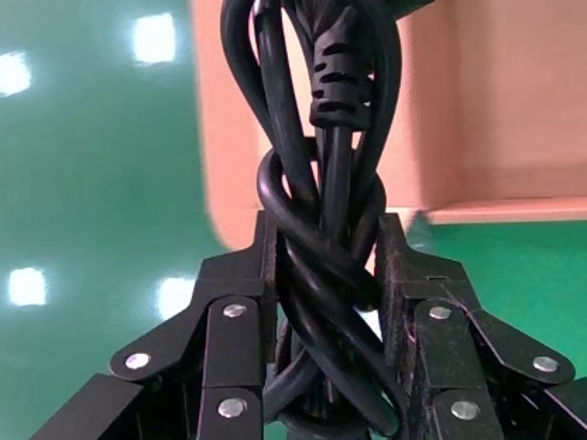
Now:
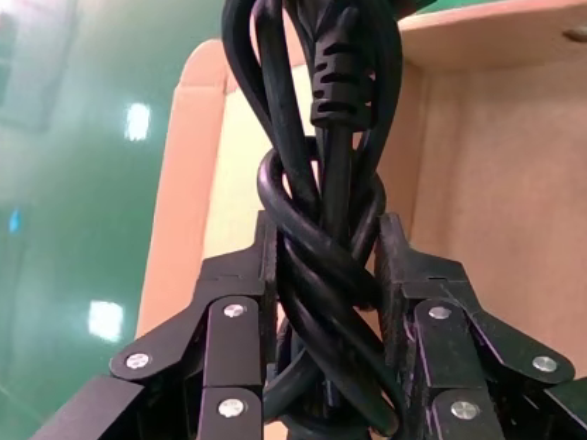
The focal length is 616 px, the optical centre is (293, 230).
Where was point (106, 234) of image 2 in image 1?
[132, 94]
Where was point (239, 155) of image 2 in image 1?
out of view
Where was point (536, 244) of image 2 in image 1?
out of view
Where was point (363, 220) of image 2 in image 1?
on the gripper
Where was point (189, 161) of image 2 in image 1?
out of view
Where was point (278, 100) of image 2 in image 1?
on the gripper
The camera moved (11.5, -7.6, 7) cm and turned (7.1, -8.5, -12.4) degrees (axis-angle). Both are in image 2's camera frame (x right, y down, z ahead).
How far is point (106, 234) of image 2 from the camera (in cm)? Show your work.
In image 1: (132, 94)
Lens distortion: small
Corrected for the turn = (132, 94) rotated by (-7.1, 8.5, 12.4) degrees = (252, 154)
Disparity in x = 252 − 106 = 146 px
Pixels from centre = 252 − 293 = -41 px
Depth = (focal length × move right − pixels from centre × move ahead) ÷ disparity = (616 × 11.5 − (-41) × 7) ÷ 146 = (7084 − (-287)) ÷ 146 = 7371 ÷ 146 = 50.5 cm
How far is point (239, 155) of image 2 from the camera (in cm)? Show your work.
In image 1: out of view, so can't triangulate
Estimated depth ≈ 40.6 cm
